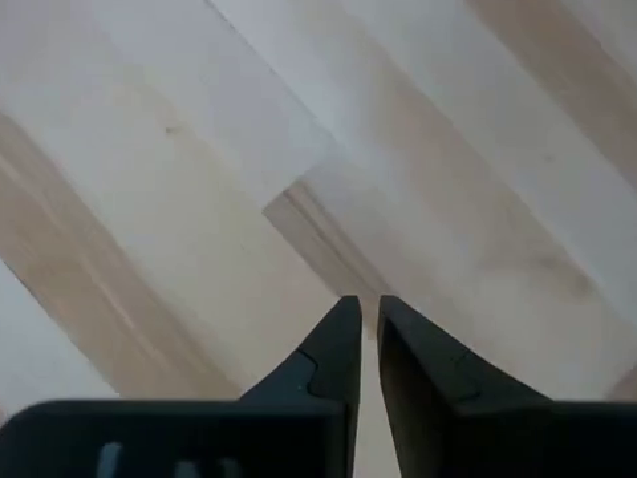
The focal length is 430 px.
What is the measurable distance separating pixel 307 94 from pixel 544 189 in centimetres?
11.3

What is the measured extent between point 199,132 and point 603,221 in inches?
7.14

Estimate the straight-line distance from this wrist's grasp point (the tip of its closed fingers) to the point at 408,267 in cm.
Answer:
7.8

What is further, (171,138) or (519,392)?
(171,138)

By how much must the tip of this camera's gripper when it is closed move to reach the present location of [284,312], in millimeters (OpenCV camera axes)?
(-27, 11, 70)

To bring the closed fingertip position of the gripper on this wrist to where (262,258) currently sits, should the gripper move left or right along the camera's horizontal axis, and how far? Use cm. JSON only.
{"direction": "left", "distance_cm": 3.7}

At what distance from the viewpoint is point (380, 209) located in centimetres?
18.4

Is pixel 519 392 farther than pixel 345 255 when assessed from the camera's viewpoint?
No

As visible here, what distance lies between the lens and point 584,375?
0.598 feet

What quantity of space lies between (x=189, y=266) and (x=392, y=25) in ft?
0.451

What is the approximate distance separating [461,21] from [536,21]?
3.6cm

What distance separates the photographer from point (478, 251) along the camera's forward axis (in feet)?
0.606

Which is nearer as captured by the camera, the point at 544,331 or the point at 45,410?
the point at 45,410

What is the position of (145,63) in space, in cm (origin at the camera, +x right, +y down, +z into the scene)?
(-7.3, -7.5, 18.5)

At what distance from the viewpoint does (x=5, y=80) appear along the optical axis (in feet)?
0.594

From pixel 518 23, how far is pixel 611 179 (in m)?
0.083

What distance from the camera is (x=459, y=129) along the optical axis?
7.45 inches

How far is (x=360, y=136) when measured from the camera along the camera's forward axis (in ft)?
0.612

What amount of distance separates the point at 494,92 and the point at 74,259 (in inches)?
7.59

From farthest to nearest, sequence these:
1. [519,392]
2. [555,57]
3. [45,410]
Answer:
[555,57] > [519,392] > [45,410]

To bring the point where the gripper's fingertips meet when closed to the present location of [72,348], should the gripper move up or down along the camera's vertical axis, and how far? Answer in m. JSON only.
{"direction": "down", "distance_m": 0.025}

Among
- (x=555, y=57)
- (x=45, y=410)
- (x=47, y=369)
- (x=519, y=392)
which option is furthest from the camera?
(x=555, y=57)

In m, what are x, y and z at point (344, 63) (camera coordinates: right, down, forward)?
(0.011, -0.077, 0.189)

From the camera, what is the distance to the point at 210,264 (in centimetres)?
17.9

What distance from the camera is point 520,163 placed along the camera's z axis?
189mm

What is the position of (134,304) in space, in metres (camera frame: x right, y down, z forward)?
(-0.074, 0.026, 0.176)

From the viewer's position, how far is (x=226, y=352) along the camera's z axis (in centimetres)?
17.6
